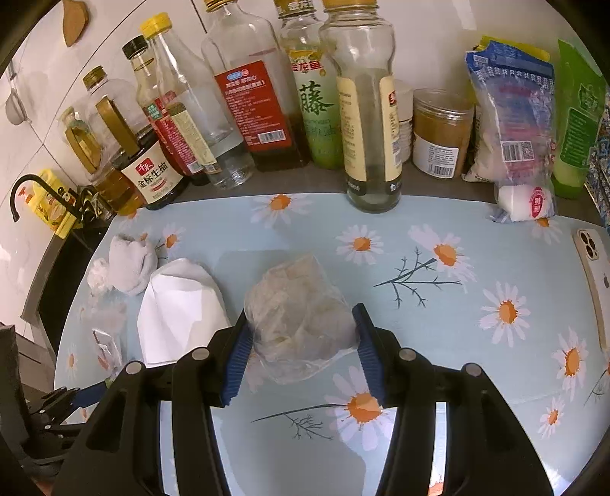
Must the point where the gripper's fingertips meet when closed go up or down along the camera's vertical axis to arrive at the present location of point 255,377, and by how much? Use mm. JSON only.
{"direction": "down", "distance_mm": 57}

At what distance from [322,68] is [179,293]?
22.9cm

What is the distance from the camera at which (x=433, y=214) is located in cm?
19.4

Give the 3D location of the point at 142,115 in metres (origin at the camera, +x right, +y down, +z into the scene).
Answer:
(-0.250, -0.215, 0.256)

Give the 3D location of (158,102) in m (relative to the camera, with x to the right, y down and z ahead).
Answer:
(-0.173, -0.181, 0.198)

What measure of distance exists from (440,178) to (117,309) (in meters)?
0.425

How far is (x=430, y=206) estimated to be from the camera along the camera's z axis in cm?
20.0

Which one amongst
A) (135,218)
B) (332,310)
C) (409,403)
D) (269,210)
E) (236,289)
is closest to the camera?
(409,403)

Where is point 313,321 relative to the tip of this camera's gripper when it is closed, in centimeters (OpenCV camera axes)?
(0.4, -0.8, -3.4)

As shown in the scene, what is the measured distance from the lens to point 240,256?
0.223 metres

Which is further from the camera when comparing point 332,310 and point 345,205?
point 345,205

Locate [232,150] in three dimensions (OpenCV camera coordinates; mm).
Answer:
(-83, -122, 252)

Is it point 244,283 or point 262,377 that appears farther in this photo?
point 244,283

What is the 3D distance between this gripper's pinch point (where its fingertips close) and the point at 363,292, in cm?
6.4

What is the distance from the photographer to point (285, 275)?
0.109 meters

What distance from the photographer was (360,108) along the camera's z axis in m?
0.132

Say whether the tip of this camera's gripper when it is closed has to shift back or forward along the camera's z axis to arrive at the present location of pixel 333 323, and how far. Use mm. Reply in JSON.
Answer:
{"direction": "back", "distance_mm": 33}

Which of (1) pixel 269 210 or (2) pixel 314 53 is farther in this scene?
(1) pixel 269 210

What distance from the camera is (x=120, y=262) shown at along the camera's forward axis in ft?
0.681

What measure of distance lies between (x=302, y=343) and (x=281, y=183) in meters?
0.216

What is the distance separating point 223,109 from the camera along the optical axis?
0.711ft

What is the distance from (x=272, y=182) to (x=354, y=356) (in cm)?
21.5

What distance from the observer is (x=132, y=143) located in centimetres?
22.7

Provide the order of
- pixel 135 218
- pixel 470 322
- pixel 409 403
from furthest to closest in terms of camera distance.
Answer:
pixel 135 218 → pixel 470 322 → pixel 409 403

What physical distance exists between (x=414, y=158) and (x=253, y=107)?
183 mm

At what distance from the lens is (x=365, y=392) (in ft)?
0.438

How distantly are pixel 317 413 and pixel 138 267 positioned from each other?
0.731ft
